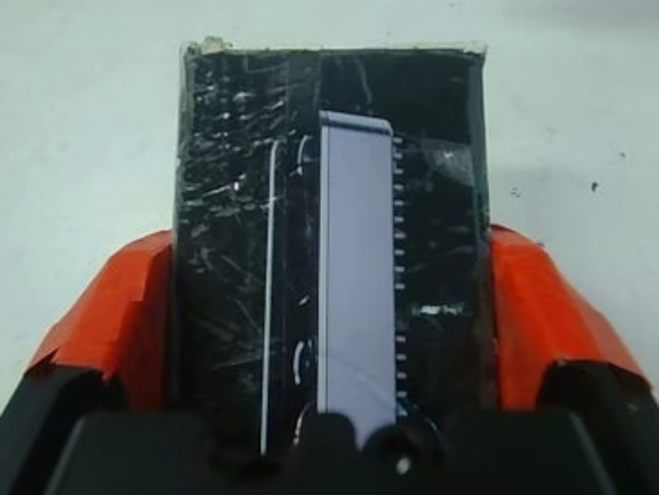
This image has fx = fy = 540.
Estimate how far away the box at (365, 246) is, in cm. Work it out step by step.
Actual size ≈ 5.8 cm
Edges: (176, 246), (487, 246)
Apparent size = 487 − 176 = 311 px
Distance = focal length × actual size / apparent size = 540 × 5.8 / 311 = 10.1 cm
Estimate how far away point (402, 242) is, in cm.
9.9
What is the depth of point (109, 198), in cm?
13.9
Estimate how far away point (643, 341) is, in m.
0.111
